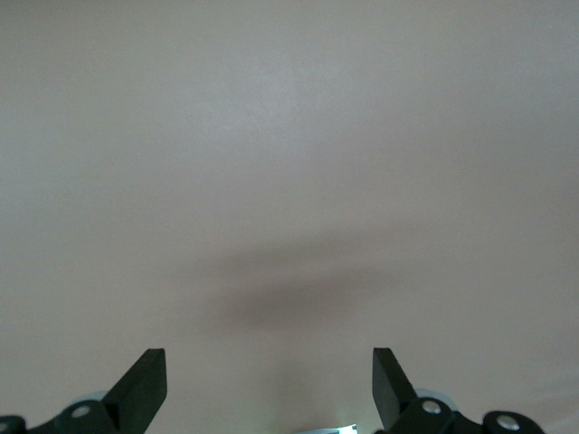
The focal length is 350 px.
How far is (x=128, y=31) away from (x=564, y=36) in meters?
0.682

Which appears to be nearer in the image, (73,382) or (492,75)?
(492,75)

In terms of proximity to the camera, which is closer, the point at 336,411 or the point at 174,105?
the point at 174,105

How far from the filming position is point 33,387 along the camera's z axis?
641 millimetres

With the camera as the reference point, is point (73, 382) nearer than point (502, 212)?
No

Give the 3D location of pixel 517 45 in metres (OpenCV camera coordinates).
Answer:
(0.355, -0.278, 0.550)

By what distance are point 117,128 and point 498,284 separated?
703 millimetres

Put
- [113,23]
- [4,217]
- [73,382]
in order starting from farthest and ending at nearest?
[73,382], [4,217], [113,23]

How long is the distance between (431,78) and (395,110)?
7.6cm

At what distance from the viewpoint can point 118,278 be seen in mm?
607

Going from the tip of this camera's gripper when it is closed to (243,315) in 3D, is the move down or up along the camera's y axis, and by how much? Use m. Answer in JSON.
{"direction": "down", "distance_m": 0.105}

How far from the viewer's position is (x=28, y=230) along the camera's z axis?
589 mm

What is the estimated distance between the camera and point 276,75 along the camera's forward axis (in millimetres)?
552

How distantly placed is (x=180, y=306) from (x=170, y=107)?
1.115ft

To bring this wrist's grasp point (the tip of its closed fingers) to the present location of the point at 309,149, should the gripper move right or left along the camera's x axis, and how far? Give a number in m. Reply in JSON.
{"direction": "right", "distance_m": 0.039}

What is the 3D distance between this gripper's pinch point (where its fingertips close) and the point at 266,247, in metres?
0.439

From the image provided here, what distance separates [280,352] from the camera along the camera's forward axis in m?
0.637

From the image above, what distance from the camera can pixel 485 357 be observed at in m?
0.646

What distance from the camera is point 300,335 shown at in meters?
0.632

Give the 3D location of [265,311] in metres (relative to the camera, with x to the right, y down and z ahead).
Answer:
(-0.048, 0.161, 0.623)

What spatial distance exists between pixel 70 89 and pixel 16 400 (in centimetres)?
57.0

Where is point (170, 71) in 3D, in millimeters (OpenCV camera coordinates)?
(-192, -235, 549)

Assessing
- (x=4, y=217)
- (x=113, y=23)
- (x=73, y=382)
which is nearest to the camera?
(x=113, y=23)

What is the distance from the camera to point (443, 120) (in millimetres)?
569

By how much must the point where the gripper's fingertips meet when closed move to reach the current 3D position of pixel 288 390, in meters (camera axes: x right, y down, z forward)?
(0.003, 0.254, 0.487)

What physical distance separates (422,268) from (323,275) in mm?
175

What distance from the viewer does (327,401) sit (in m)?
0.657
